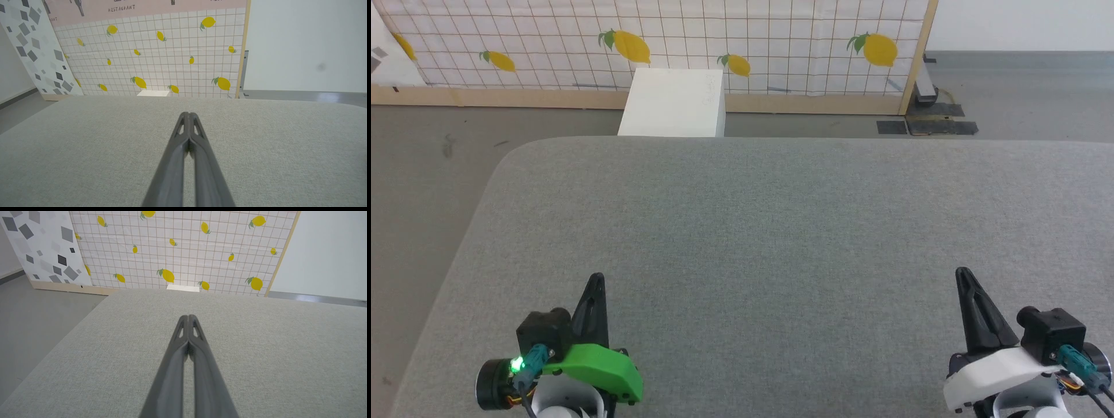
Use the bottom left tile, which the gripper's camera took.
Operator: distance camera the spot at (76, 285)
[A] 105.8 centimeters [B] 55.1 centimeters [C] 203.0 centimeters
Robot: [A]
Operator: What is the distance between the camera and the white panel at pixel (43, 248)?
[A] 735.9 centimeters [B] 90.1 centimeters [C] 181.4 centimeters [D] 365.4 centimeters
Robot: [B]
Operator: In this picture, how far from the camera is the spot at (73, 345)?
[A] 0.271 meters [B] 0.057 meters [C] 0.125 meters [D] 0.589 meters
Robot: [A]
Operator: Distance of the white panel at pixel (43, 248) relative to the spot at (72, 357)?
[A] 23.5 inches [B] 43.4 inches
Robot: [B]
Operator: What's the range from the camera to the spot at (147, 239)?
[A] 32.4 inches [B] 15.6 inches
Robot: [A]
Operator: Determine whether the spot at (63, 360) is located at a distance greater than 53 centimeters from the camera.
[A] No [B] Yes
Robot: [A]
